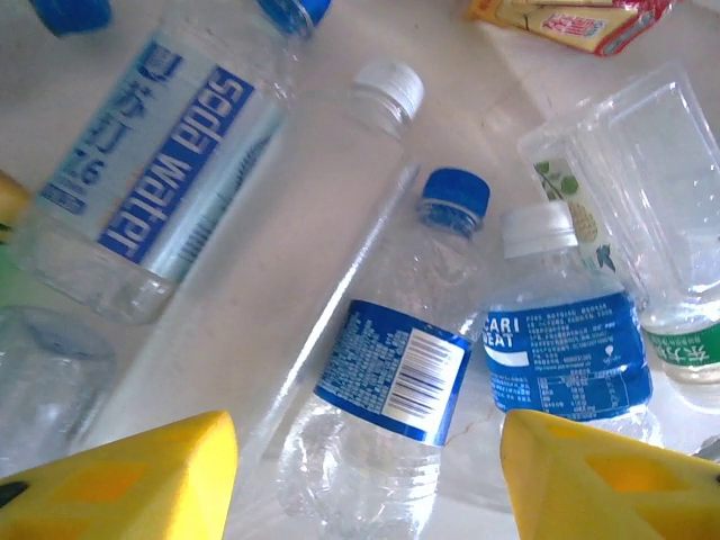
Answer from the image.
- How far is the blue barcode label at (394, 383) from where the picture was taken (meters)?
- 0.16 m
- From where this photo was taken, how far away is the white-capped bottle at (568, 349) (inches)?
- 7 in
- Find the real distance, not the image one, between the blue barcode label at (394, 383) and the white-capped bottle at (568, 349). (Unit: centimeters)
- 7 cm
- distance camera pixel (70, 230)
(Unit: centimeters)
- 14 cm
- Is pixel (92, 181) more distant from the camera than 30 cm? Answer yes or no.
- no
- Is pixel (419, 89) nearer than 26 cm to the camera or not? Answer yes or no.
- yes
